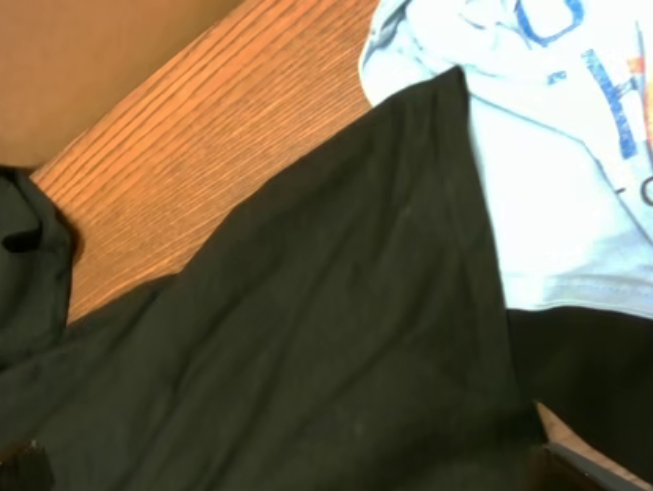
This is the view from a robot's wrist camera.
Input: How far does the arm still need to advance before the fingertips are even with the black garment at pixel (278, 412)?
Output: 0.188 m.
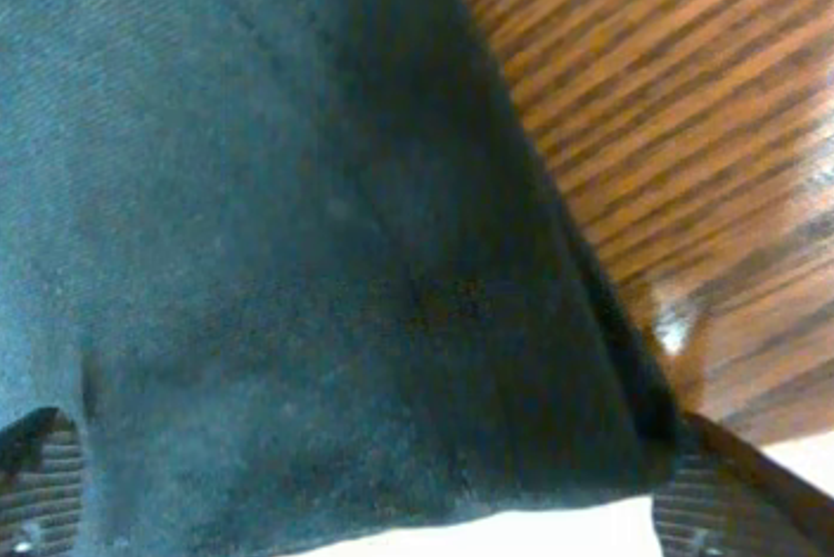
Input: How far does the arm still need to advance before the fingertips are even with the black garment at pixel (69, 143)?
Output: 0.018 m.
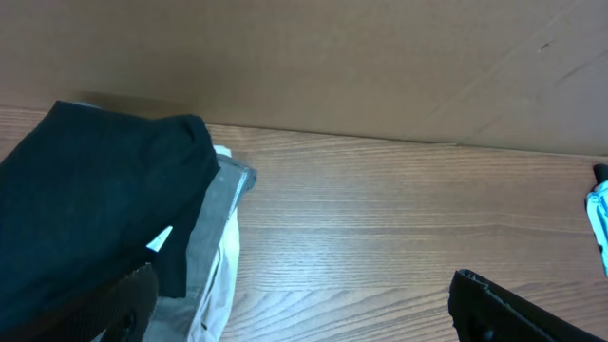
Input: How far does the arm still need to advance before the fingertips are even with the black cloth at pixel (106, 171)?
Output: 0.189 m.
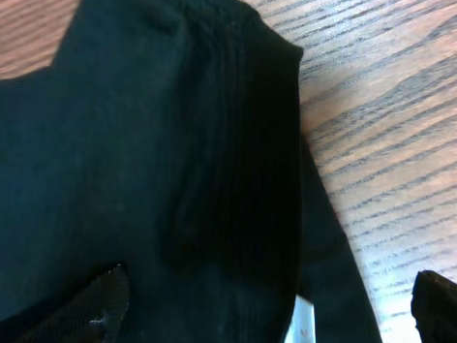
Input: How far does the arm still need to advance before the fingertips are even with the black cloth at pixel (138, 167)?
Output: 0.059 m.
